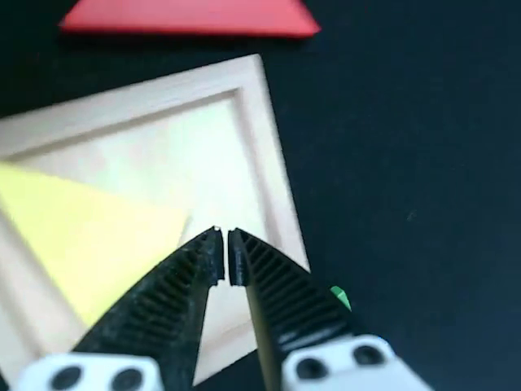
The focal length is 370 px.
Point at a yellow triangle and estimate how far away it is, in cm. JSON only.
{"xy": [96, 242], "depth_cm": 14.0}
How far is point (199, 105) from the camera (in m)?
0.149
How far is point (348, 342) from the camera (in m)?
0.080
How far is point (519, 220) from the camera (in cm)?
28.1
